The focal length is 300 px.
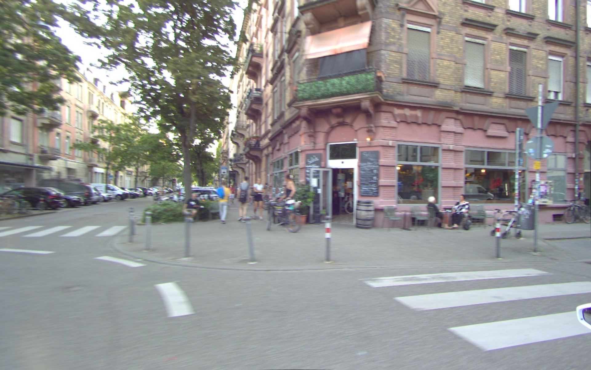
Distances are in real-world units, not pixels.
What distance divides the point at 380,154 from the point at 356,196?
5.59 ft

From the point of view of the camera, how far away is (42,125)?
30.5 m

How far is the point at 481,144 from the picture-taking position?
12.7 m

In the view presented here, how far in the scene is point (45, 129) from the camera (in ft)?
103

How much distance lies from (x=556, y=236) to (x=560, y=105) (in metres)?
7.82

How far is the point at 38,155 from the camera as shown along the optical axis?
97.9 ft

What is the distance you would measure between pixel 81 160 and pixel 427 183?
143 feet

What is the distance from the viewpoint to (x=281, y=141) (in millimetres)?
16982

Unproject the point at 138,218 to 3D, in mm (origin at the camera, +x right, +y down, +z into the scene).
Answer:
(-7411, 1403, 14056)

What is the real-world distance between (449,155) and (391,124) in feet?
9.54

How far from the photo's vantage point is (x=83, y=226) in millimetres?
11566

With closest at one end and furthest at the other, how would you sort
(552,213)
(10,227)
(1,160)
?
(10,227)
(552,213)
(1,160)

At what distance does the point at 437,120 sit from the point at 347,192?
5207 mm

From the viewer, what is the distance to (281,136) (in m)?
16.8

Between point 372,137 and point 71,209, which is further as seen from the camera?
point 71,209

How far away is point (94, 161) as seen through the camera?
43.1 m

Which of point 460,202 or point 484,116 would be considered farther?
point 484,116

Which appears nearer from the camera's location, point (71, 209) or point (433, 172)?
point (433, 172)

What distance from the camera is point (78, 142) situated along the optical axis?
32.8 meters

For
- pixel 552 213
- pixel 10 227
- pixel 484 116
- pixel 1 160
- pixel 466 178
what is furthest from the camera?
pixel 1 160

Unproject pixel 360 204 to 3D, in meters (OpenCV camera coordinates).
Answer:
(2.21, 0.58, 10.60)

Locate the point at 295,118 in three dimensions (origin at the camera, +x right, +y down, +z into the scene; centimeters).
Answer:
(-10, -296, 1355)

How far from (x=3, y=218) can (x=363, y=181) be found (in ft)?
53.2
